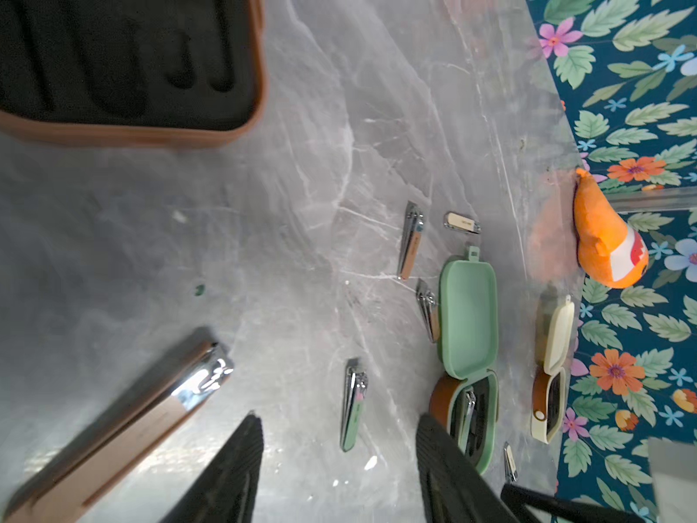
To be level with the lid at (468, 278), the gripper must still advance 20.4 centimetres.
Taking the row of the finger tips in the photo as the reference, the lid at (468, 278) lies above it.
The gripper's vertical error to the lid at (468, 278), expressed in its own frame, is 6.3 centimetres down.
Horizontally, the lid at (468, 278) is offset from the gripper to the right.
